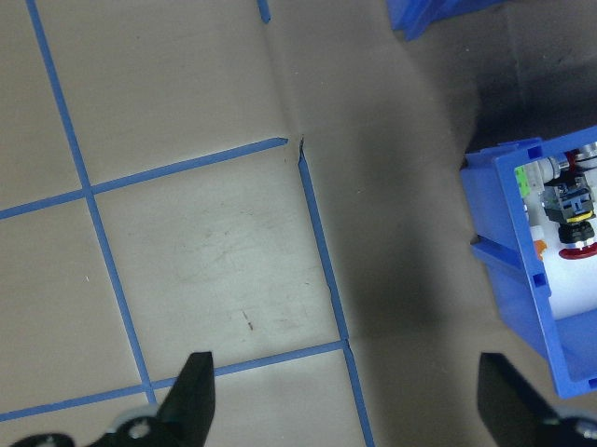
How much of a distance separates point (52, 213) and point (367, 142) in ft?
1.186

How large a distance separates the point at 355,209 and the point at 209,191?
162mm

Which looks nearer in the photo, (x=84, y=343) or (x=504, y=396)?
(x=504, y=396)

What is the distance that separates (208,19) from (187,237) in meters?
0.235

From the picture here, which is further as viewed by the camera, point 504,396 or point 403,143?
point 403,143

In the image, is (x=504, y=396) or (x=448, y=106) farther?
(x=448, y=106)

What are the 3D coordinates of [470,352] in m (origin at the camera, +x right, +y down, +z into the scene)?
(0.189, 0.145, 0.485)

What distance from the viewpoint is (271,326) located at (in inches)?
19.44

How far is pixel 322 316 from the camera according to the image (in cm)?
48.9

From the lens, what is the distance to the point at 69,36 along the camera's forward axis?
1.514ft

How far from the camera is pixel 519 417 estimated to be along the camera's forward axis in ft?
0.366

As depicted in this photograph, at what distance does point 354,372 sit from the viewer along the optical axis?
1.627ft

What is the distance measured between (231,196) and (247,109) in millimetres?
95

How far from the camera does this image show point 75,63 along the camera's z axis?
46.5 cm

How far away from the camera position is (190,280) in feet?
1.613

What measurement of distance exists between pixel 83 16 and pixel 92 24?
0.013 metres

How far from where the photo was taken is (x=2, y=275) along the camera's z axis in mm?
502

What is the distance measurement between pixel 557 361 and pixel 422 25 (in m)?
0.323

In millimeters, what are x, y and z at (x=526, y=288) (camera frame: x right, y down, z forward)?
(182, 52, 351)

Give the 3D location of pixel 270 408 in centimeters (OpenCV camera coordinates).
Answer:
(-3.7, 21.7, 50.8)

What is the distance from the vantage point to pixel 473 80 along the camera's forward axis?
0.445 meters
